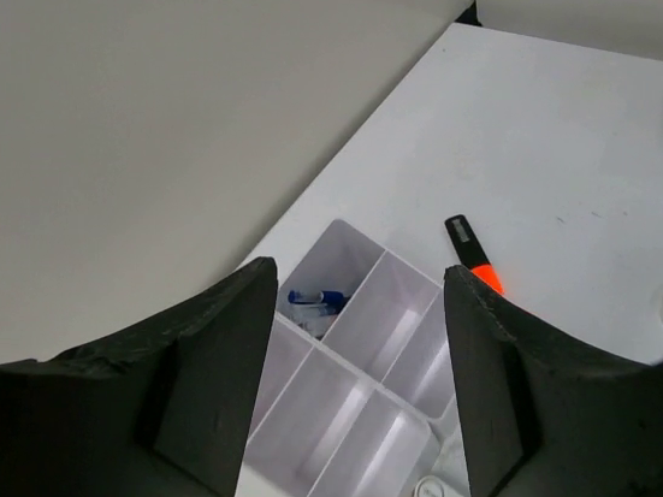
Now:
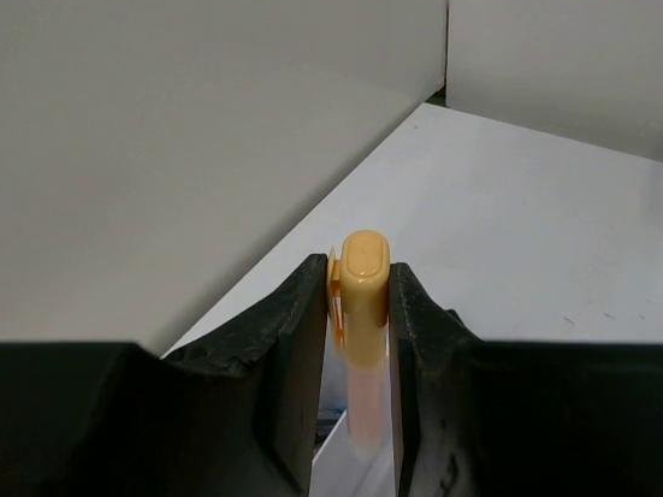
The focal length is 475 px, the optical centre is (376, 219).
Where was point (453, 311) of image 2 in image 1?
[461, 216]
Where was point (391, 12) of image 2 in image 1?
out of view
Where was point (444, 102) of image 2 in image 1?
[475, 18]
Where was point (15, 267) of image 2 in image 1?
[141, 207]
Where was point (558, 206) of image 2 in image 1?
[568, 118]
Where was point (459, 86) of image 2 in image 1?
[487, 1]
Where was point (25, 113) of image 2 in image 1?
[130, 105]
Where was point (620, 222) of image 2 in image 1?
[624, 129]
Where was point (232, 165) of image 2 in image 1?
[278, 113]
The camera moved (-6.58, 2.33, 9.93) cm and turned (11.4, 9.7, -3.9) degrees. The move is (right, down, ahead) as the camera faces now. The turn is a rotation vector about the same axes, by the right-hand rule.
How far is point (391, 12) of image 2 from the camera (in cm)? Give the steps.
Match in image 1: out of view, so can't triangulate
Estimated depth ≈ 55.4 cm
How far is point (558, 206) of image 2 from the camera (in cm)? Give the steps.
Match in image 1: (568, 118)
Lens distortion: small
With the camera's turn undone = (568, 118) rotated by (-11.4, -9.7, 3.9) degrees = (480, 226)
Disparity in x = 480 − 558 = -78 px
Pixels from centre = 480 − 376 = 104 px
Depth = (focal length × move right − pixels from centre × move ahead) / disparity = (475 × (-6.58) − 104 × 9.93) / (-78) = (-3125.5 − 1032.72) / (-78) = -4158.22 / (-78) = 53.3 cm
